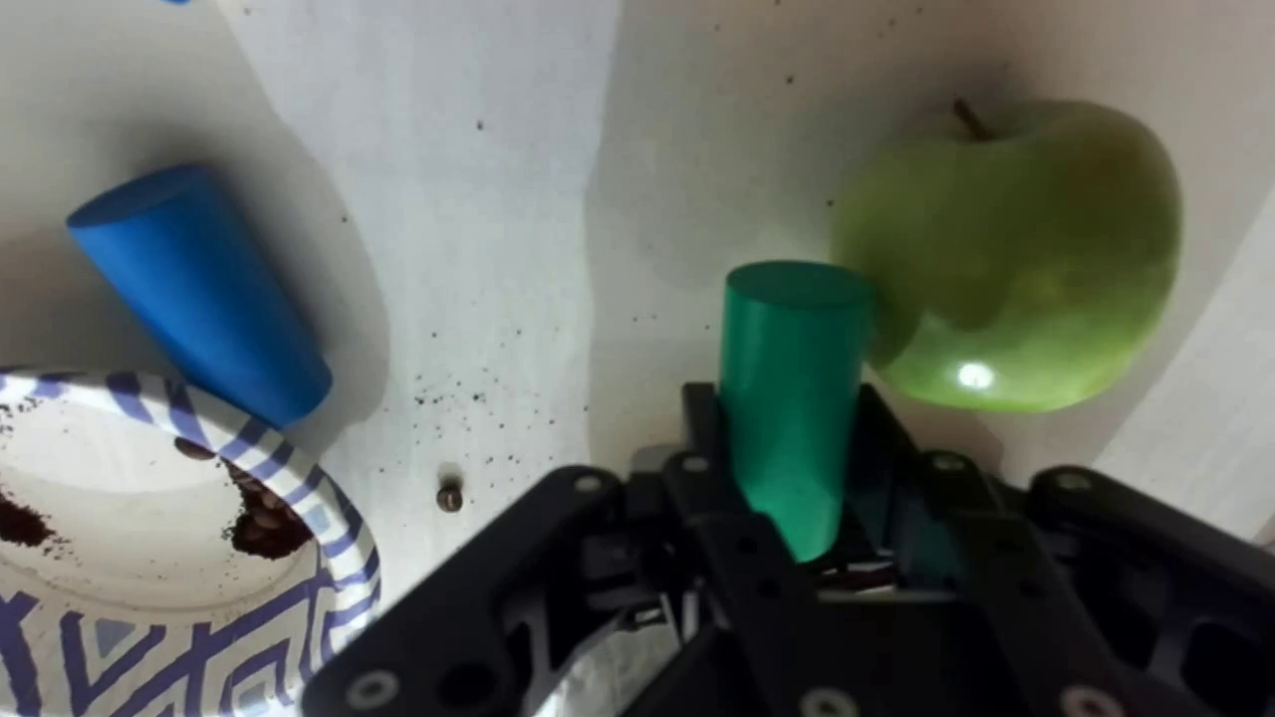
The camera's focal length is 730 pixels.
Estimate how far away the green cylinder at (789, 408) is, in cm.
14.9
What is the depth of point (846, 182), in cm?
19.1
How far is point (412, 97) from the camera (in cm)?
16.8
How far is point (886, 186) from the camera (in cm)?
16.8
